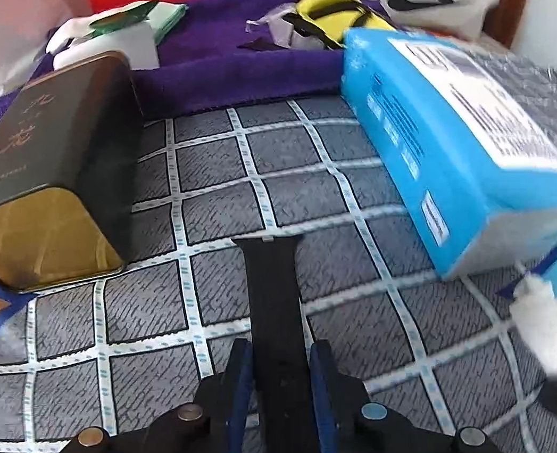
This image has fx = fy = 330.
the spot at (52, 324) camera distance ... 12.2 centimeters
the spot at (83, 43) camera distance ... 19.2 centimeters
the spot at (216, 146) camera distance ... 19.0 centimeters
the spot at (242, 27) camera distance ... 30.5 centimeters
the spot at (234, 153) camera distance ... 18.7 centimeters
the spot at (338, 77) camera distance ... 21.5 centimeters
